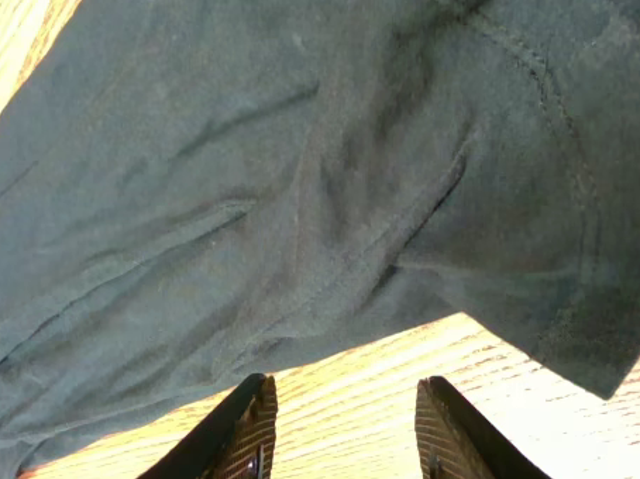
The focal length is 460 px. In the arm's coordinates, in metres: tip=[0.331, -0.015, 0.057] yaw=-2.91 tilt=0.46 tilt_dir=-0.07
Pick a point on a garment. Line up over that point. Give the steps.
Garment: at (296, 165)
Going straight down, the gripper lands at: (425, 290)
Error right in the picture ≈ -0.052 m
Error up in the picture ≈ 0.036 m
Picture right, in the arm's axes = (cos(yaw), sin(yaw)) = (cos(-2.91), sin(-2.91)) = (-0.973, -0.230)
Picture up, in the arm's axes = (-sin(yaw), cos(yaw)) = (0.230, -0.973)
Move = error right × picture right + error up × picture up = -0.052 × (-0.973, -0.230) + 0.036 × (0.230, -0.973) = (0.059, -0.023) m
New position = tip + move = (0.331, -0.015) + (0.059, -0.023) = (0.390, -0.038) m
Distance to move = √(0.059² + (-0.023)²) = 0.063 m
Lined up before moving (within 0.02 m)? 0.063 ≥ 0.02, so no
